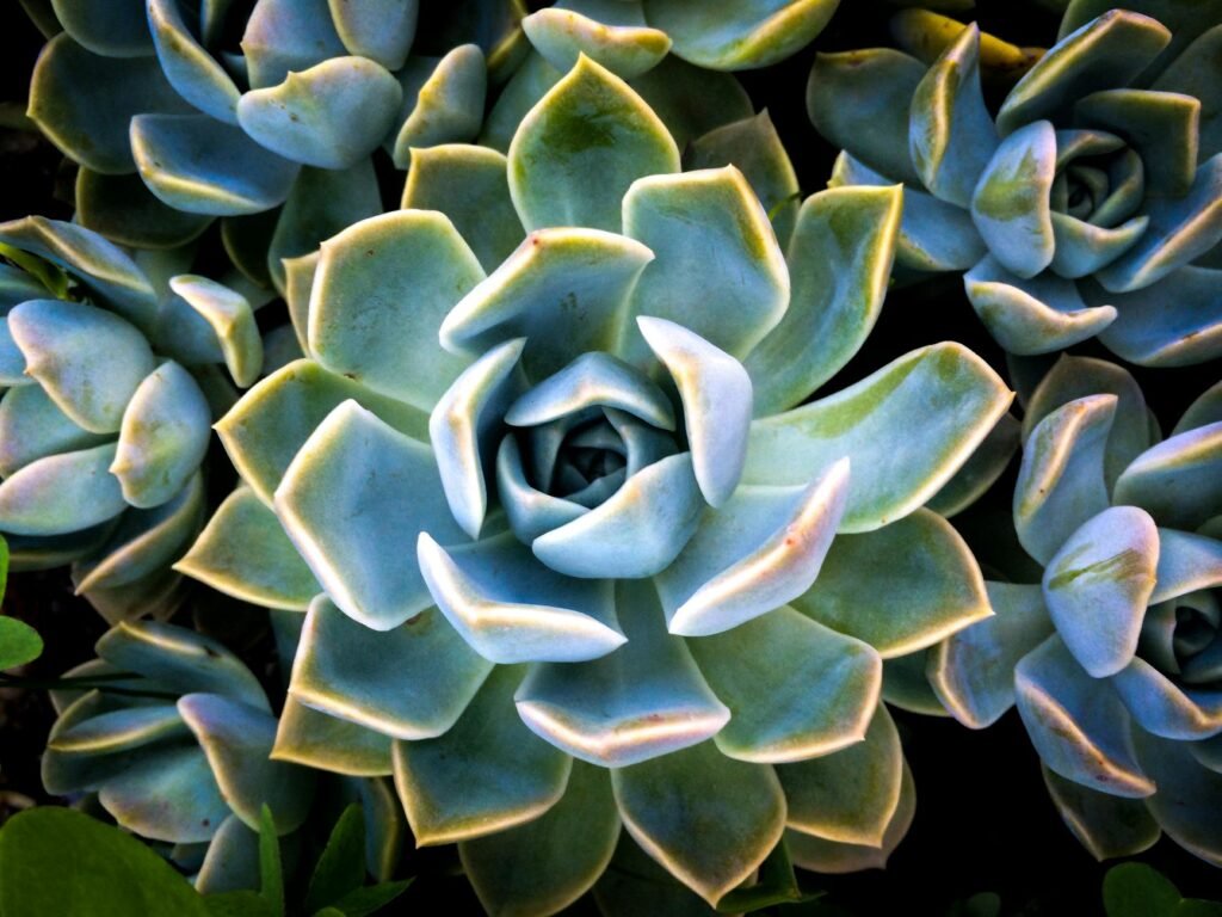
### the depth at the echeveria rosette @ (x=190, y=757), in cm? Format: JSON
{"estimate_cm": 29.8}

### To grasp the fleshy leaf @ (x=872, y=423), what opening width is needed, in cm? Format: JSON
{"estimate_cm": 2.1}

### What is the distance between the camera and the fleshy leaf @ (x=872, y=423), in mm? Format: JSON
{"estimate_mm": 274}

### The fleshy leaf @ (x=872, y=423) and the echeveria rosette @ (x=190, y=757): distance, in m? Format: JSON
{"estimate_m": 0.124}

